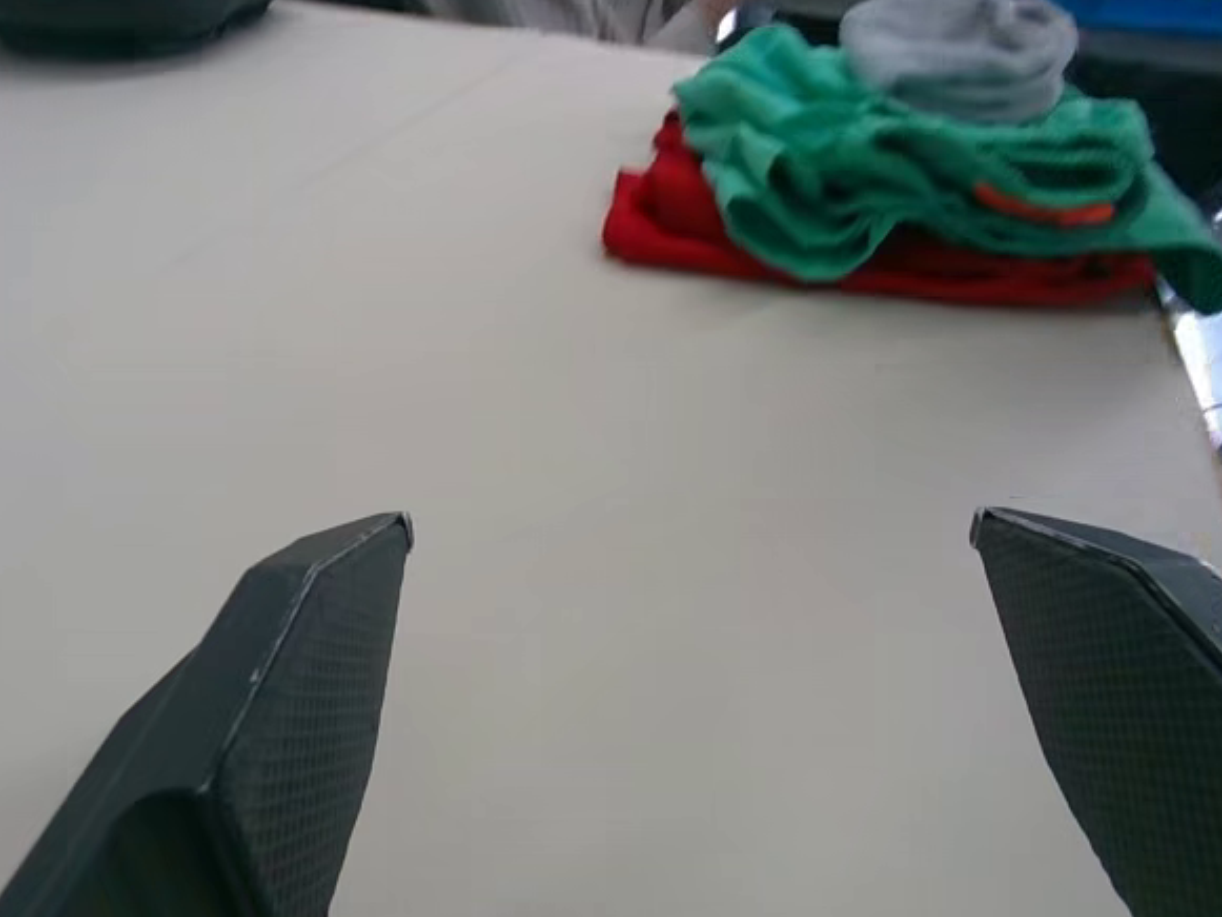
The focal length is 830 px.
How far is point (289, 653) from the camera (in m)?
0.066
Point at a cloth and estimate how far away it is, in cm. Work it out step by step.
Pixel: (819, 165)
Edges: (686, 130), (1216, 244)
Span in pixels = √((1216 - 686)² + (244 - 130)²) = 542 px
True span ≈ 24.0 cm
Depth = focal length · true span / span in pixels = 830 · 24.0 / 542 = 36.8 cm
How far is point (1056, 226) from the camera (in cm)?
34.7
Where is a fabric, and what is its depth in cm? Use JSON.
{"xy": [608, 1], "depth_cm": 94.9}
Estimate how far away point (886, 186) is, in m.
0.359
